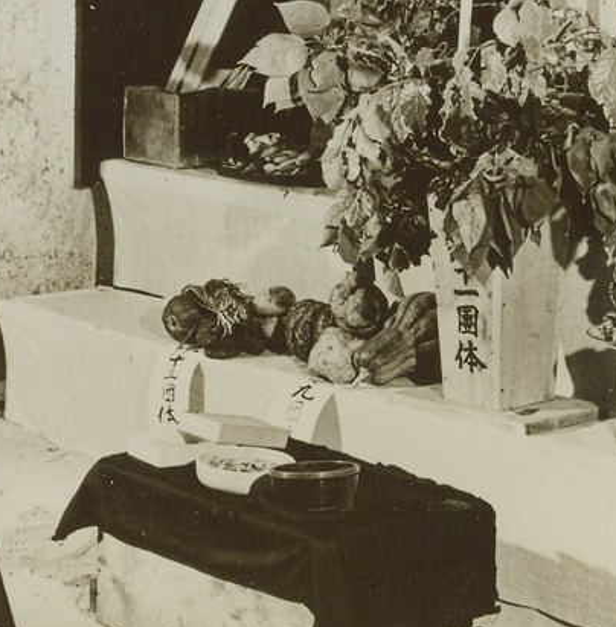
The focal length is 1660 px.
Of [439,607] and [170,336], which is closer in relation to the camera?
[439,607]

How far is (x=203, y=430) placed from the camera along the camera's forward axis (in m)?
3.74

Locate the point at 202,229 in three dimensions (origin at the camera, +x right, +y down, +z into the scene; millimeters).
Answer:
(-316, -250, 4930)

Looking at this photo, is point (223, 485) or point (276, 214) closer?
point (223, 485)

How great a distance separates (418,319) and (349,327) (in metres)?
0.18

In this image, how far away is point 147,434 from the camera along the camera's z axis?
12.0ft

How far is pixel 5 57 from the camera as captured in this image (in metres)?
4.77

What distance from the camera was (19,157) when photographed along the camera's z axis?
4.90 m

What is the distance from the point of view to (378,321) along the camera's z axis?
4169 mm

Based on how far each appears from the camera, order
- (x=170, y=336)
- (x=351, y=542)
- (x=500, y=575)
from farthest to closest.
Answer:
(x=170, y=336) → (x=500, y=575) → (x=351, y=542)

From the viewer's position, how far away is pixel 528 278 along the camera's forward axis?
383 centimetres

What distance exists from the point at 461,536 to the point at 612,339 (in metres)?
0.60

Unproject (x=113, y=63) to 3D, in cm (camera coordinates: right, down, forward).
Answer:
(-62, -80, 522)

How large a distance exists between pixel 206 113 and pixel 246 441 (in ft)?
5.64

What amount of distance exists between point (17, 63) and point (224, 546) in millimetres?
2014

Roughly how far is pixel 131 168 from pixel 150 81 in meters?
0.37

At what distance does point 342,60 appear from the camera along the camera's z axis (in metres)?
3.91

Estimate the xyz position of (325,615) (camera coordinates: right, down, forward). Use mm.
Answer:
(32, 570, 3213)

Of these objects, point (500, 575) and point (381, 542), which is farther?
point (500, 575)

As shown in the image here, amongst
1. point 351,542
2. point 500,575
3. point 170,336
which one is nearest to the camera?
point 351,542

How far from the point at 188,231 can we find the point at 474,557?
1.87m

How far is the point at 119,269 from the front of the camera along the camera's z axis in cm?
520

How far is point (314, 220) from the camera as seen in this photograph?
4577mm
